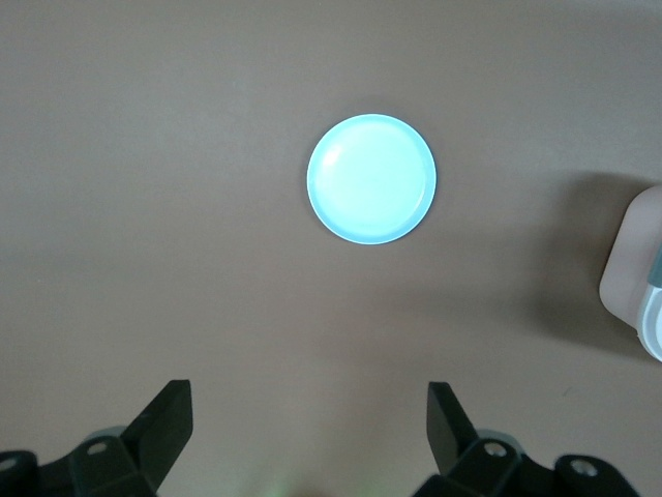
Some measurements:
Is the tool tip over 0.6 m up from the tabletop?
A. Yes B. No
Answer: B
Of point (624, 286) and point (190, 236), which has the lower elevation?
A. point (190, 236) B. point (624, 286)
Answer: A
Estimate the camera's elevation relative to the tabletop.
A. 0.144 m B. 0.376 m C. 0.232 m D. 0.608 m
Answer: D
